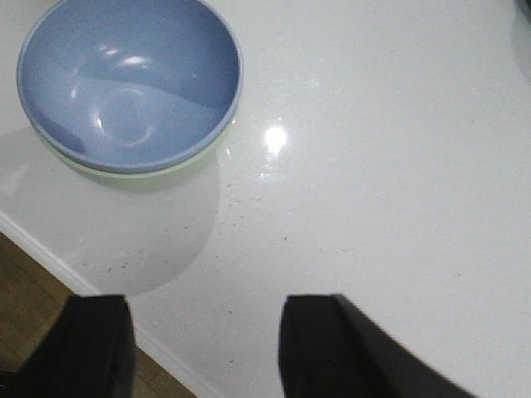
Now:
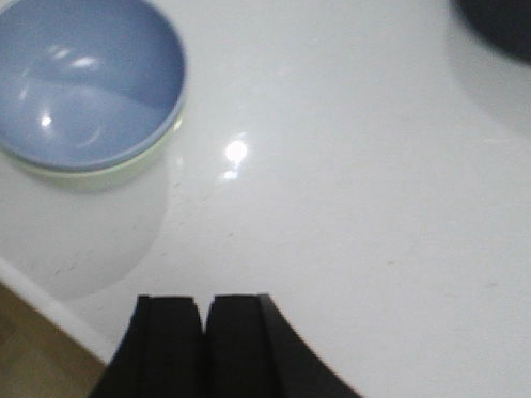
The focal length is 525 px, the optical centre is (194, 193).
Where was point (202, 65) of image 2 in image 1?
[253, 60]
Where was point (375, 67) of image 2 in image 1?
[435, 62]
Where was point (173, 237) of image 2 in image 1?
[222, 239]
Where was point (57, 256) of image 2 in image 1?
[108, 256]
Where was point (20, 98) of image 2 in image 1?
[71, 97]
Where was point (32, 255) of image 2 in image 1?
[84, 254]
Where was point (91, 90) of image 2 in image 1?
[142, 88]
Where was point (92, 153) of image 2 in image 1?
[143, 153]
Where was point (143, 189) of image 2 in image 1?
[193, 189]
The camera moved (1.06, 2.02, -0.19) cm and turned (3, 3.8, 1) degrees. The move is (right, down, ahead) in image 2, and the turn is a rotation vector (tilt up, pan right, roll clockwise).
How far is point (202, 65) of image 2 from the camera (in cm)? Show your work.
In image 1: (253, 60)
Lens distortion: small
Without the rotation = (253, 60) rotated by (-3, -3.8, -1) degrees = (215, 89)
Shift in y = 89 - 65 = 24 px
Pixels from centre = 89 - 193 = -104 px
Depth = (focal length × move down - pixels from centre × move ahead) / shift = (525 × 2.02 - (-104) × (-0.19)) / 24 = (1060.5 - 19.76) / 24 = 1040.74 / 24 = 43.4 cm
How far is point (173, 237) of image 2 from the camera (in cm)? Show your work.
In image 1: (222, 239)
Lens distortion: small
Without the rotation = (222, 239) rotated by (-3, -3.8, -1) degrees = (188, 267)
Shift in y = 267 - 237 = 30 px
Pixels from centre = 267 - 193 = 74 px
Depth = (focal length × move down - pixels from centre × move ahead) / shift = (525 × 2.02 - 74 × (-0.19)) / 30 = (1060.5 - (-14.06)) / 30 = 1074.56 / 30 = 35.8 cm
